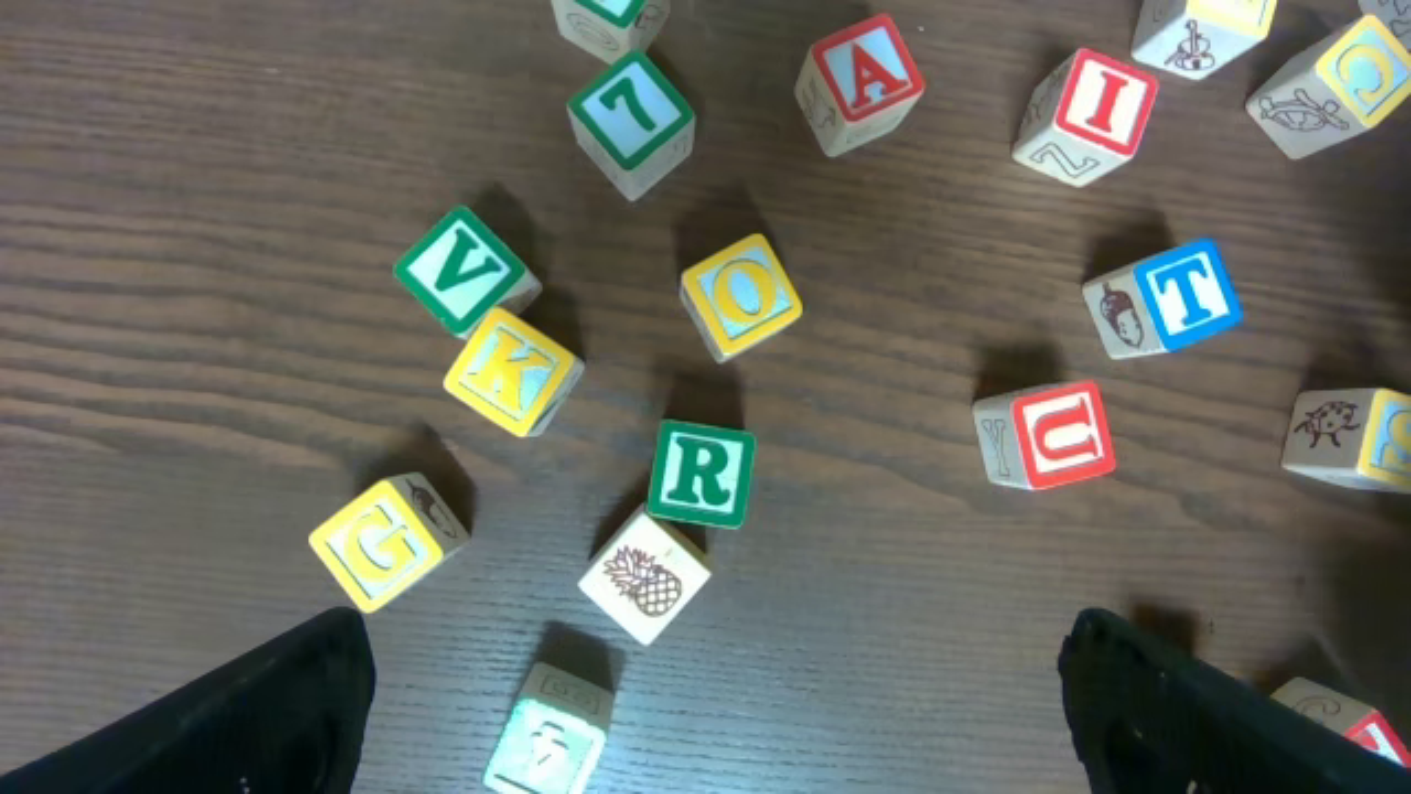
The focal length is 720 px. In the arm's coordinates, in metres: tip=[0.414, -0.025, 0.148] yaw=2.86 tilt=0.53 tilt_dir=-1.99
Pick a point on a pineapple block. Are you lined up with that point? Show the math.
Pineapple block: at (649, 572)
Where the gripper would land: (674, 535)
Offset right in the picture ≈ -0.007 m
Offset up in the picture ≈ -0.011 m
Picture right, in the arm's axes = (cos(yaw), sin(yaw)) = (cos(2.86), sin(2.86)) = (-0.961, 0.278)
Picture up, in the arm's axes = (-sin(yaw), cos(yaw)) = (-0.278, -0.961)
Move = offset right * picture right + offset up * picture up = -0.007 * (-0.961, 0.278) + (-0.011) * (-0.278, -0.961) = (0.010, 0.009) m
Goal = tip + move = (0.414, -0.025) + (0.010, 0.009) = (0.424, -0.016) m
Distance to move = sqrt(0.010^2 + 0.009^2) = 0.013 m
Lined up (within 0.02 m)? 0.013 < 0.02, so yes
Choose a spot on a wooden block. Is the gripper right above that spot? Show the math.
Wooden block: at (384, 541)
Where the gripper would land: (674, 535)
Offset right in the picture ≈ -0.087 m
Offset up in the picture ≈ -0.002 m
Picture right, in the arm's axes = (cos(yaw), sin(yaw)) = (cos(2.86), sin(2.86)) = (-0.961, 0.278)
Picture up, in the arm's axes = (-sin(yaw), cos(yaw)) = (-0.278, -0.961)
Move = offset right * picture right + offset up * picture up = -0.087 * (-0.961, 0.278) + (-0.002) * (-0.278, -0.961) = (0.084, -0.022) m
Goal = tip + move = (0.414, -0.025) + (0.084, -0.022) = (0.498, -0.047) m
Distance to move = sqrt(0.084^2 + (-0.022)^2) = 0.087 m
Lined up (within 0.02 m)? 0.087 >= 0.02, so no
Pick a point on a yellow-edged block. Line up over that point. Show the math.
Yellow-edged block: at (512, 376)
Where the gripper would land: (674, 535)
Offset right in the picture ≈ -0.049 m
Offset up in the picture ≈ 0.048 m
Picture right, in the arm's axes = (cos(yaw), sin(yaw)) = (cos(2.86), sin(2.86)) = (-0.961, 0.278)
Picture up, in the arm's axes = (-sin(yaw), cos(yaw)) = (-0.278, -0.961)
Move = offset right * picture right + offset up * picture up = -0.049 * (-0.961, 0.278) + 0.048 * (-0.278, -0.961) = (0.034, -0.060) m
Goal = tip + move = (0.414, -0.025) + (0.034, -0.060) = (0.448, -0.085) m
Distance to move = sqrt(0.034^2 + (-0.060)^2) = 0.069 m
Lined up before the move (within 0.02 m)? 0.069 >= 0.02, so no
